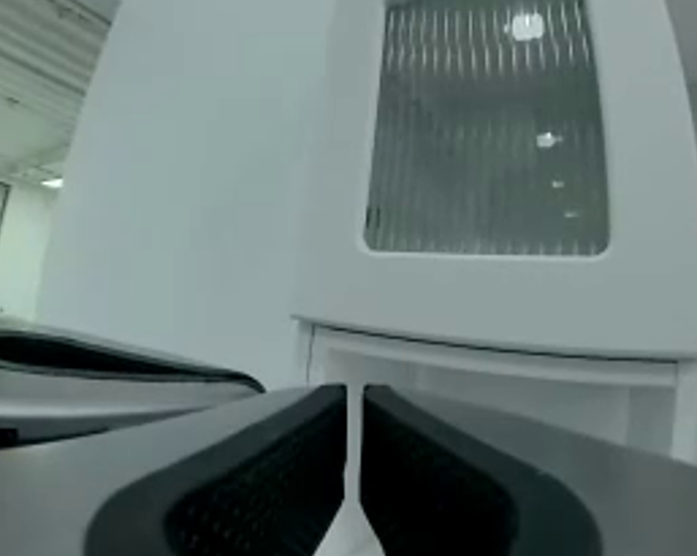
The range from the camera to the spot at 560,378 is 25 cm.
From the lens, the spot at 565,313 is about 24 cm away.
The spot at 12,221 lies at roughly 523 cm from the camera.
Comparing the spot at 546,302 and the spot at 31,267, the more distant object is the spot at 31,267.
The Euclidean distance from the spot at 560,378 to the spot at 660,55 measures 23 cm.
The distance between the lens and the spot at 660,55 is 21 cm.
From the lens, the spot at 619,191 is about 23 cm away.
